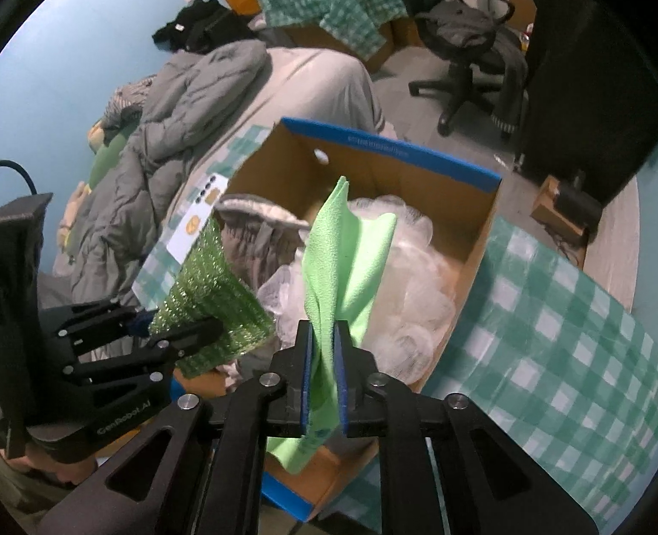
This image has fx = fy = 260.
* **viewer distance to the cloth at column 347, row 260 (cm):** 14.5
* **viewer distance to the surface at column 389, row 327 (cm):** 15.9
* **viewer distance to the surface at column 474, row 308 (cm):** 24.0
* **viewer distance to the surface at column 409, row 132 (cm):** 112.4
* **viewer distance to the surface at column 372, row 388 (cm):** 7.8
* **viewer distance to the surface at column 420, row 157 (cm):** 19.3
